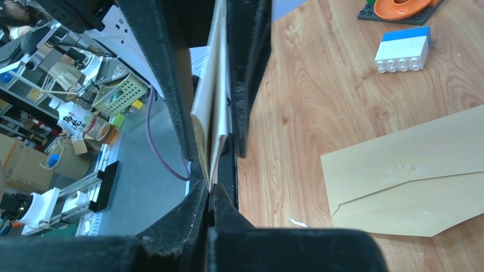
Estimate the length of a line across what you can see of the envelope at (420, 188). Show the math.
True span ≈ 15.0 cm
Edge pixels: (402, 130), (435, 234)
Span in the image = √((435 - 402)² + (234 - 130)²) = 109 px
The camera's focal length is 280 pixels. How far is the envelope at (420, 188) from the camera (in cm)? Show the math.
Depth = focal length · true span / span in the image = 280 · 15.0 / 109 = 38.5 cm
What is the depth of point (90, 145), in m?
2.973
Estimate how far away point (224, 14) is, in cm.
12.2
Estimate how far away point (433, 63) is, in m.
0.425
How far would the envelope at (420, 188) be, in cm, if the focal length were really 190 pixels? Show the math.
Depth = focal length · true span / span in the image = 190 · 15.0 / 109 = 26.1 cm
